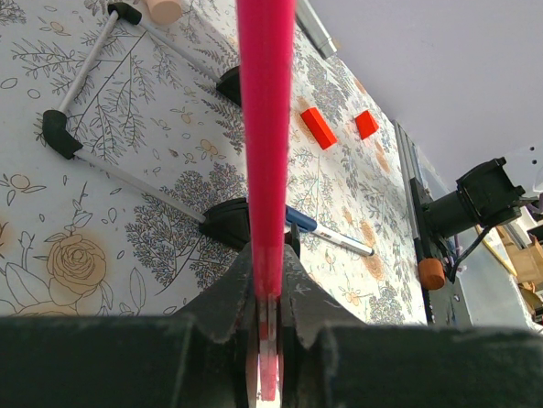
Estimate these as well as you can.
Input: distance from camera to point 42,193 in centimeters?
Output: The z-distance from the camera to point 42,193 is 17.9 cm.
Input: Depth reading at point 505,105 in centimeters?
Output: The distance from the camera to point 505,105 is 82.2 cm.
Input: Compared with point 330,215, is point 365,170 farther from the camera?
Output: Yes.
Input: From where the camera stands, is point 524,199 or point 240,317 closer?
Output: In the comparison between point 524,199 and point 240,317, the closer to the camera is point 240,317.
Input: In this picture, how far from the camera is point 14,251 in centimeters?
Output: From where the picture was taken, point 14,251 is about 15.8 cm away.
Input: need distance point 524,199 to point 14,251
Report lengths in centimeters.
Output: The segment joining point 524,199 and point 14,251 has a length of 58.3 cm.
